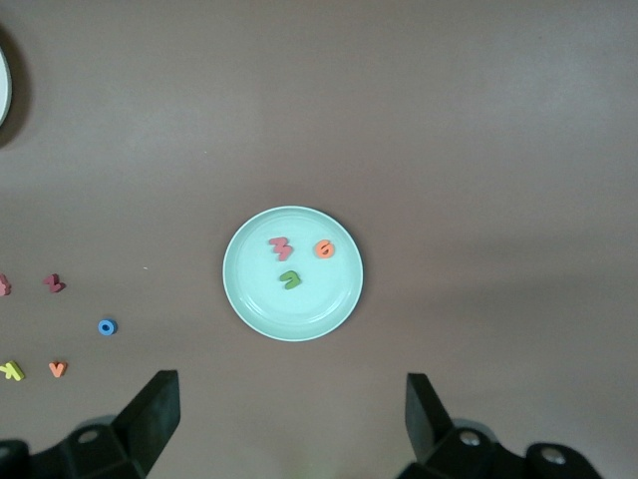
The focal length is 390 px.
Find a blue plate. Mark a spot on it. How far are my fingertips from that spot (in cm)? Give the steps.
Where the fingertips would meet: pixel (296, 381), depth ≈ 16.4 cm
Blue plate: pixel (280, 308), depth ≈ 57.7 cm
Ahead = object depth - fingertip depth = 57.7 - 16.4 = 41.3 cm
Right of the fingertips ≈ -5.0 cm
Down from the fingertips ≈ 4.1 cm
Distance = √(ahead² + right² + down²) = √(41.3² + (-5.0)² + 4.1²) = 41.8 cm
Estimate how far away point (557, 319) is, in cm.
56.8
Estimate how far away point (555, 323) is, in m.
0.569
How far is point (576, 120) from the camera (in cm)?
51.5
